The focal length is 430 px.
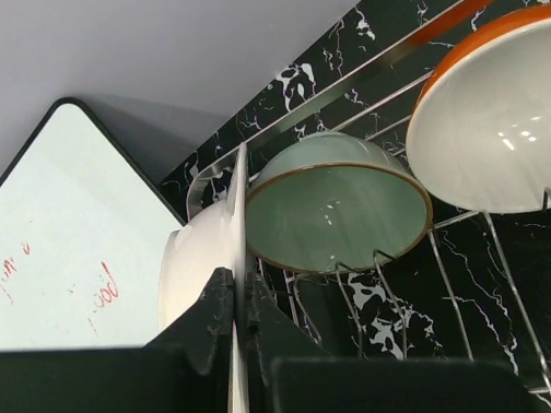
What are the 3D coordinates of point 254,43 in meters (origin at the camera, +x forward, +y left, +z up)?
(0.402, 0.020, 0.152)

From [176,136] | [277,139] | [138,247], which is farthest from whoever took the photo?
[176,136]

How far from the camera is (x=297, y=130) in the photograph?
1.376ft

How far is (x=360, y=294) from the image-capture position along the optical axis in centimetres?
34.7

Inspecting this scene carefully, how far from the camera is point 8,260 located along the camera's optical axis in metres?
0.432

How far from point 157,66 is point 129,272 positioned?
19.4 cm

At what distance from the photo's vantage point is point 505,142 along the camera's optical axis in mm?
231

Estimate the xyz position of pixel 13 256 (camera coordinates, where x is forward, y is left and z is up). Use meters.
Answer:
(0.430, 0.277, -0.052)

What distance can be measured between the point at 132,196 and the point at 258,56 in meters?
0.180

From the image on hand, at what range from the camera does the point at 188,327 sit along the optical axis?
0.298 feet

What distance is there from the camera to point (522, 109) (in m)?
0.218

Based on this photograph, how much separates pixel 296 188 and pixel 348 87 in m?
0.155

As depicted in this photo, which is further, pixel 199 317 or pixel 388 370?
pixel 199 317

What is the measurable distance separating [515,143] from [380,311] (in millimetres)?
161

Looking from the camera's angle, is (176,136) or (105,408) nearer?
(105,408)

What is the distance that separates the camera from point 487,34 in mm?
195

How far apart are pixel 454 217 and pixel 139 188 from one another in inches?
10.18

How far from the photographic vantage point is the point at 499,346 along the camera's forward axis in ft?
0.921

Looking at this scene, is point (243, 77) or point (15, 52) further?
point (243, 77)

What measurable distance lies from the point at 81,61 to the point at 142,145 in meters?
0.132

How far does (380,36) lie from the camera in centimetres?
37.9

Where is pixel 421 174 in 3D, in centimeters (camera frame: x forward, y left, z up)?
(24.1, -8.0, 1.8)

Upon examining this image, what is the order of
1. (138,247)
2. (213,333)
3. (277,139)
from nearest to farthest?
1. (213,333)
2. (138,247)
3. (277,139)
